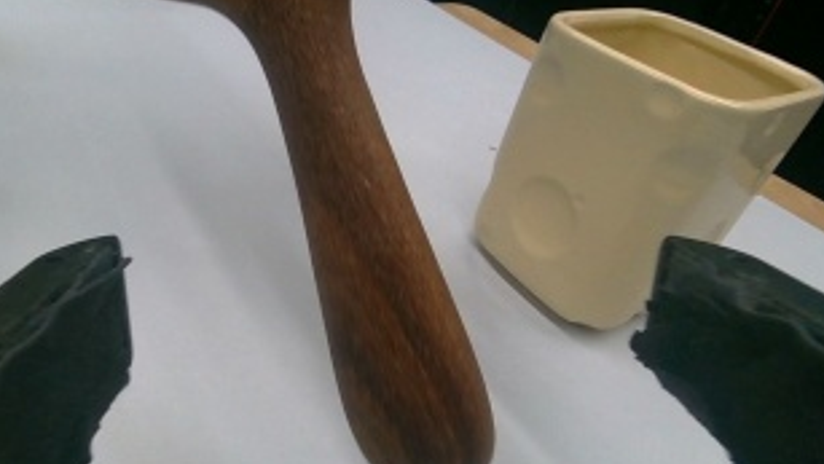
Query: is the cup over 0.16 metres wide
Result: no
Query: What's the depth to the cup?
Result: 0.19 metres
